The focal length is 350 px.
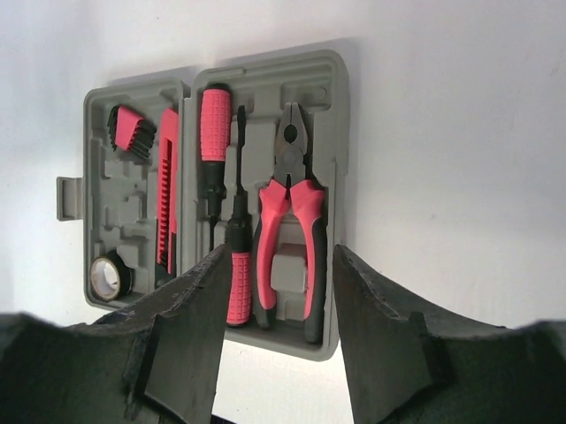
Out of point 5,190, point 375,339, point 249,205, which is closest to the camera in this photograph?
point 375,339

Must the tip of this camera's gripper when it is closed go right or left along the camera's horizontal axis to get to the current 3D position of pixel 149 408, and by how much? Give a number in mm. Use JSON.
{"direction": "left", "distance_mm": 23}

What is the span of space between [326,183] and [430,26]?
0.12 m

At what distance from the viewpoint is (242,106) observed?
0.838 ft

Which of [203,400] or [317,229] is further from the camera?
[317,229]

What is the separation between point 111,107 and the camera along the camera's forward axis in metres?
0.33

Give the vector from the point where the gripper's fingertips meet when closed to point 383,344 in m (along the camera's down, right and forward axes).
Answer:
(0.012, 0.023, -0.075)

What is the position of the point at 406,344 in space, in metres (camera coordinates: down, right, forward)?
(0.024, 0.022, 0.061)

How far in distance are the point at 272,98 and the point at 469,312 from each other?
191mm

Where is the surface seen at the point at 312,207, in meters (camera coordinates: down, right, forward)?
(-0.003, 0.017, 0.225)

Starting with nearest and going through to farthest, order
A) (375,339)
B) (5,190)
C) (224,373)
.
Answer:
(375,339) < (224,373) < (5,190)

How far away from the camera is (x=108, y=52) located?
1.117 feet

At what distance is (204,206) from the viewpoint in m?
0.27

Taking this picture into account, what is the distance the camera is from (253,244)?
0.807 feet

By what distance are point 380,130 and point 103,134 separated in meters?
0.26

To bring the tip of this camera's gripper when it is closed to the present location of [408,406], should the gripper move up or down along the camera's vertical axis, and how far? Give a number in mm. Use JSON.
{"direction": "down", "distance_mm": 22}

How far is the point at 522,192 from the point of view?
195mm

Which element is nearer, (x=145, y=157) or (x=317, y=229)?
(x=317, y=229)

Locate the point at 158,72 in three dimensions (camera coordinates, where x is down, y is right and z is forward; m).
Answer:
(-0.127, -0.116, 0.312)

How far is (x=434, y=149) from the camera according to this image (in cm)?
21.4

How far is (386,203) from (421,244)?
34mm

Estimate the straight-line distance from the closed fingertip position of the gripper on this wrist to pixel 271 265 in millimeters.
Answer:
99

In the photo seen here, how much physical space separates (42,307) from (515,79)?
1.646 ft

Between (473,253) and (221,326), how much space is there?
161mm

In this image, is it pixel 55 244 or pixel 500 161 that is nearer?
pixel 500 161

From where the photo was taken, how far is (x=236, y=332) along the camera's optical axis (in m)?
0.25

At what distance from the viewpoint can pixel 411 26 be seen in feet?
0.72
